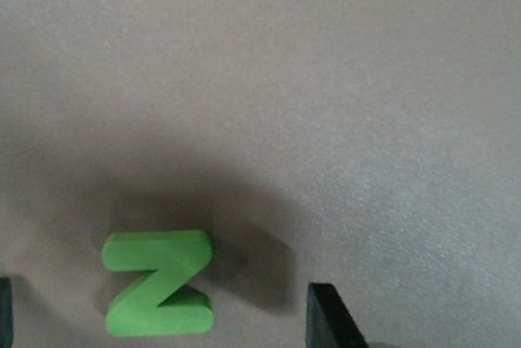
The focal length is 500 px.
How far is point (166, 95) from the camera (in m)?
0.144
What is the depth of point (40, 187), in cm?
14.6
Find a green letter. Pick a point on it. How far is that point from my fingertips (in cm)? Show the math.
Where the fingertips would meet: at (160, 306), depth ≈ 16.4 cm
Green letter: at (152, 308), depth ≈ 14.7 cm
Forward = object depth − fingertip depth = 14.7 − 16.4 = -1.7 cm
Right of the fingertips ≈ -0.1 cm
Down from the fingertips ≈ -0.6 cm
Total distance = √(forward² + right² + down²) = √((-1.7)² + (-0.1)² + (-0.6)²) = 1.8 cm
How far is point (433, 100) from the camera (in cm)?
14.9
